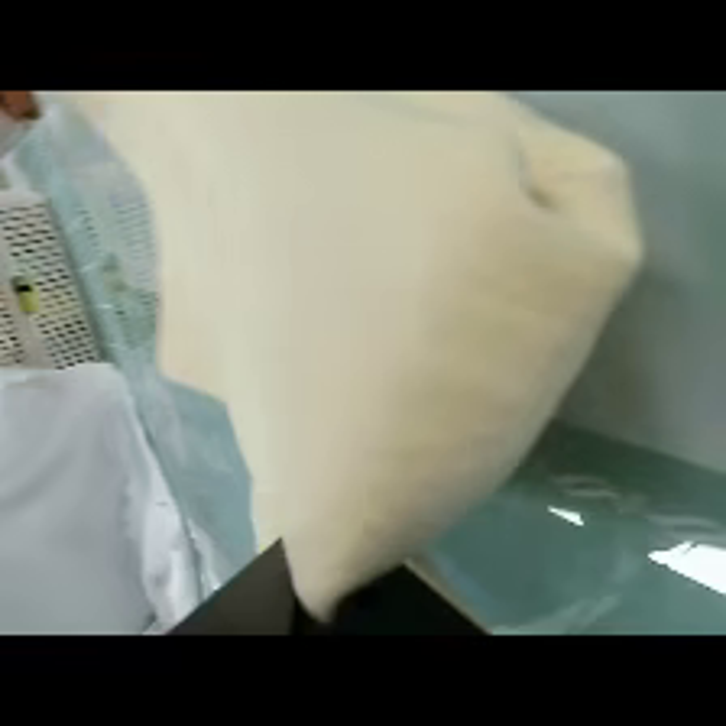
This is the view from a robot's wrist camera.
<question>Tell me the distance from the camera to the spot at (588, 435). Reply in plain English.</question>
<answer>The picture puts the spot at (588, 435) at a depth of 187 mm.</answer>
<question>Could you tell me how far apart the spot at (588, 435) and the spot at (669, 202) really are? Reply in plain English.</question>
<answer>The vector from the spot at (588, 435) to the spot at (669, 202) has a length of 64 mm.</answer>
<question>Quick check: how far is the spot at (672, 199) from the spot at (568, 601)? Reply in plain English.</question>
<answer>Measured point to point, the spot at (672, 199) and the spot at (568, 601) are 123 mm apart.</answer>
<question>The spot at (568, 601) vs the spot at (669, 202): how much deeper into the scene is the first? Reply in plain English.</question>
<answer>Depth-wise, the spot at (568, 601) exceeds the spot at (669, 202) by 75 mm.</answer>
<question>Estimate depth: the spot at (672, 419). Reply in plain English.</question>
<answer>The camera is separated from the spot at (672, 419) by 161 mm.</answer>
